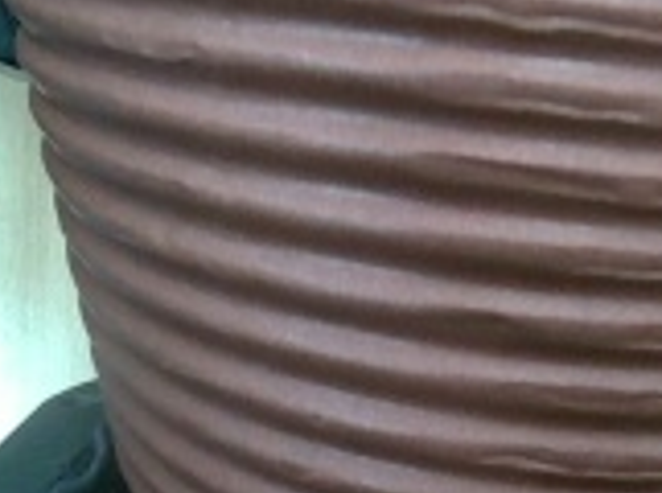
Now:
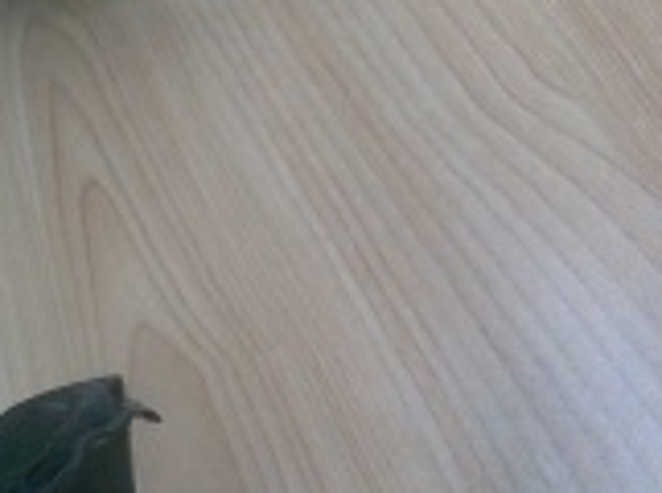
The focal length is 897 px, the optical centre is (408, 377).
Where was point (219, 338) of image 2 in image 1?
hidden
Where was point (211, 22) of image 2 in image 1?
out of view
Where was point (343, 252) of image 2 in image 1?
hidden
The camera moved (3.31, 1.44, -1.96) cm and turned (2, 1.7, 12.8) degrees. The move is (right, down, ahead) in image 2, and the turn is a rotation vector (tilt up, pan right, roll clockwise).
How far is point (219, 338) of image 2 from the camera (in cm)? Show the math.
Same point in image 1: hidden, so can't triangulate
Depth by eye ≈ 22.3 cm
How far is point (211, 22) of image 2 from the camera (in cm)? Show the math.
Same point in image 1: out of view, so can't triangulate
Depth by eye ≈ 28.7 cm
